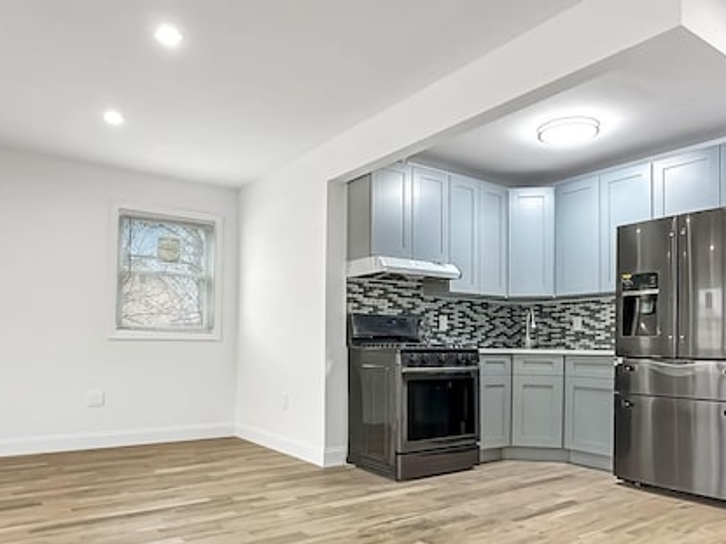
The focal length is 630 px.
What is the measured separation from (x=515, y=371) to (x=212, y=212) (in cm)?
331

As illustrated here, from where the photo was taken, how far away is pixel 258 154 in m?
5.31

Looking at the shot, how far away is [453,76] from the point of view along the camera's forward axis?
361 cm

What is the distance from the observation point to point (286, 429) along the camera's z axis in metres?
5.30

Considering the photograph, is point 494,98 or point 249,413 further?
point 249,413

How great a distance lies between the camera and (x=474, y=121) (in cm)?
353

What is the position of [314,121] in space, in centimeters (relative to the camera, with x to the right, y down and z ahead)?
(-35, -108, 451)

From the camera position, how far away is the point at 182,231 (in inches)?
245

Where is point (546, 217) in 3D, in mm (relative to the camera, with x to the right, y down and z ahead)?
(1653, -489, 5624)

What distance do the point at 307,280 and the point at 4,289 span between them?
2.49 m

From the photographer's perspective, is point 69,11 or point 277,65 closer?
point 69,11

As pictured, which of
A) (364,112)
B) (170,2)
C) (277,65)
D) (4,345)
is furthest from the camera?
(4,345)

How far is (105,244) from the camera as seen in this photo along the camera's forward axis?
223 inches

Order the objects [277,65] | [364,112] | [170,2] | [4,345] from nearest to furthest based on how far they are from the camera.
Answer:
[170,2]
[277,65]
[364,112]
[4,345]

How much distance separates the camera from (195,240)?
629 cm

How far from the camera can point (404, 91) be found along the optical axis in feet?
12.9

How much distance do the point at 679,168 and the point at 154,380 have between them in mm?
4768

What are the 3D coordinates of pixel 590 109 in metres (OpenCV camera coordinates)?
(1.50, -1.07, 4.10)

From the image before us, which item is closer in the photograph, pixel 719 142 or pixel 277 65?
pixel 277 65

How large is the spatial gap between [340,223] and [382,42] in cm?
186

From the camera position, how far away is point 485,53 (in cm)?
335

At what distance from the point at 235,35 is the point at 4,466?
11.9 feet

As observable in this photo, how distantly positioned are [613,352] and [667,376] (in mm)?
870
